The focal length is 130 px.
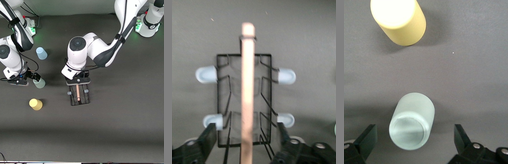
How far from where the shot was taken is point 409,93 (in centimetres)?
25.8

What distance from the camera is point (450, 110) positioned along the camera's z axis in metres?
0.26

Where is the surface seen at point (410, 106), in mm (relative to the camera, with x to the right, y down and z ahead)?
(-23, 37, 196)

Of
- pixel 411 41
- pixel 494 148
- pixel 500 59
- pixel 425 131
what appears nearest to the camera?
pixel 425 131

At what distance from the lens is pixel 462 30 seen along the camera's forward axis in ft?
0.80

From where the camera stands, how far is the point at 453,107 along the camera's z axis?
26.2cm

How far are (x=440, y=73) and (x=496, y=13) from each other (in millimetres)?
147

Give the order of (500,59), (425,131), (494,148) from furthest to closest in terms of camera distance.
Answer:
1. (494,148)
2. (500,59)
3. (425,131)

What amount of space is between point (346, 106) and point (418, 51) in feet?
0.60

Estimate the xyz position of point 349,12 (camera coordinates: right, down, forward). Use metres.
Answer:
(-0.141, -0.130, 0.239)

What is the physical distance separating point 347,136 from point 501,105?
32.1 cm

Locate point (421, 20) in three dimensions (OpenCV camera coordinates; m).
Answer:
(-0.007, -0.094, 0.200)

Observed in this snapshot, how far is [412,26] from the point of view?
0.592ft

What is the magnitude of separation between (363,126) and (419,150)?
4.92 inches

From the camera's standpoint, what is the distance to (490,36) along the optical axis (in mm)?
244

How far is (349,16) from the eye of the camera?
0.24 metres

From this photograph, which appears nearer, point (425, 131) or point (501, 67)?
point (425, 131)

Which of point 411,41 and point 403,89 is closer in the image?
point 411,41

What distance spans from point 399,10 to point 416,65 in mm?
109

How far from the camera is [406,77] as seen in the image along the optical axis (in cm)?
25.4

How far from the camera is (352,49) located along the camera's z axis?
9.74 inches

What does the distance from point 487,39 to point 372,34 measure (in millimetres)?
214

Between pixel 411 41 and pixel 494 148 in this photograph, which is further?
pixel 494 148
